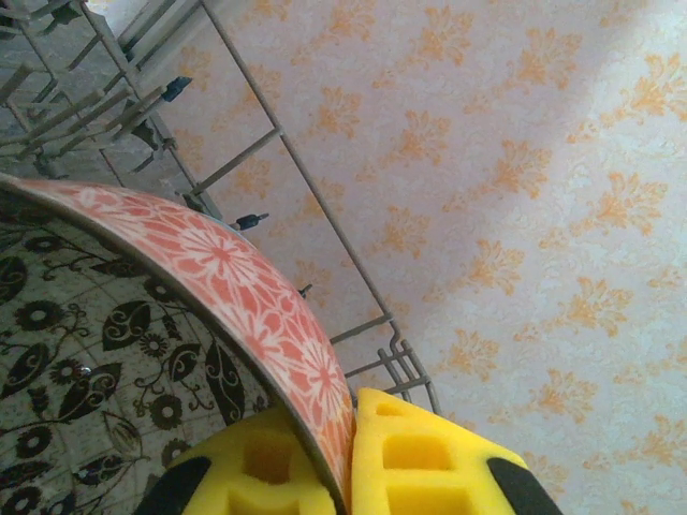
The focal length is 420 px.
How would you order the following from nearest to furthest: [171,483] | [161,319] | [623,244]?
[171,483] < [161,319] < [623,244]

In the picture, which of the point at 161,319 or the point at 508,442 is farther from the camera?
the point at 508,442

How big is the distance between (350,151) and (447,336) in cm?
21.5

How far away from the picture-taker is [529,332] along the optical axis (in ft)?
1.323

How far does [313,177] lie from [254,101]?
4.31 inches

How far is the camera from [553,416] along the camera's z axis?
408 millimetres

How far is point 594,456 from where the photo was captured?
1.315ft

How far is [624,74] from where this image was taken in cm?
34.1

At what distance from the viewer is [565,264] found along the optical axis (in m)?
0.382

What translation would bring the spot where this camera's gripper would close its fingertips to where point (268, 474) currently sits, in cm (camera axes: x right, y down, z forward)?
(-1.2, -0.4, -3.4)

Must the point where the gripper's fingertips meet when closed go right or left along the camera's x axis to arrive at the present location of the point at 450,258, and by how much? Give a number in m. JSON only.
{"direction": "right", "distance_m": 0.102}

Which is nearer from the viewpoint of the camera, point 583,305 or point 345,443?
point 345,443

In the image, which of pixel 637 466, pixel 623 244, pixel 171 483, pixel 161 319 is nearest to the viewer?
pixel 171 483

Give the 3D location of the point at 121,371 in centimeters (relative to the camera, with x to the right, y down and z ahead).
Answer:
(-6.6, 3.4, 12.1)

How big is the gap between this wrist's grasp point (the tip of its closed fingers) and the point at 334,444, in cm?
3.2

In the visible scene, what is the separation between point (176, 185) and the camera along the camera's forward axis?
0.417m

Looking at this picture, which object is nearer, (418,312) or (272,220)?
(418,312)

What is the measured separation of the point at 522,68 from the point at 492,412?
333mm

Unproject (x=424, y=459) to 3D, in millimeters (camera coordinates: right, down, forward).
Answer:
(13, 35, 72)

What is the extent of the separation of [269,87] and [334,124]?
0.087 meters

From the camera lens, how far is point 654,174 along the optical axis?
34.6 cm

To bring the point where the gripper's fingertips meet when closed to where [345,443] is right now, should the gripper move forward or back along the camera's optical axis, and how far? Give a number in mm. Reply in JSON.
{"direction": "back", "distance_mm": 26}

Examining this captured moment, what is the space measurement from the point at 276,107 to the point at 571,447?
1.513ft

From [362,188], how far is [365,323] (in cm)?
14.7

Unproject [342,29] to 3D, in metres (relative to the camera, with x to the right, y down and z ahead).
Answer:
(-0.005, -0.224, 0.416)

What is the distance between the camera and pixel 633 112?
13.53 inches

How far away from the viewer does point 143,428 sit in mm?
121
